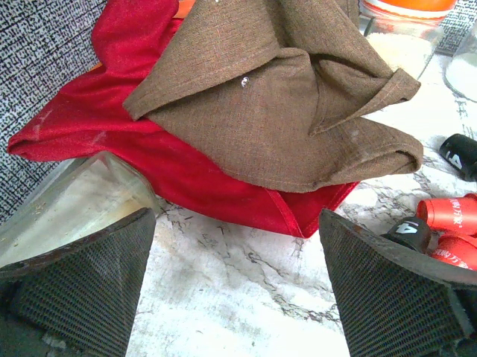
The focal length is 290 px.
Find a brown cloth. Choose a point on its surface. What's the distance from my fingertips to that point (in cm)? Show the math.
Where the fingertips would meet: pixel (226, 214), depth ≈ 15.0 cm
Brown cloth: pixel (265, 83), depth ≈ 24.0 cm
Ahead = object depth - fingertip depth = 24.0 - 15.0 = 9.0 cm
Right of the fingertips ≈ 2.9 cm
Down from the fingertips ≈ -9.7 cm
Straight-line distance = √(ahead² + right² + down²) = √(9.0² + 2.9² + (-9.7)²) = 13.5 cm
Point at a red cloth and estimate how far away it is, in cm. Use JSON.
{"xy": [85, 122], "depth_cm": 24.8}
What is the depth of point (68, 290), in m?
0.077
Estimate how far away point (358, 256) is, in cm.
10.1
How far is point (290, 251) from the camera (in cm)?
22.7
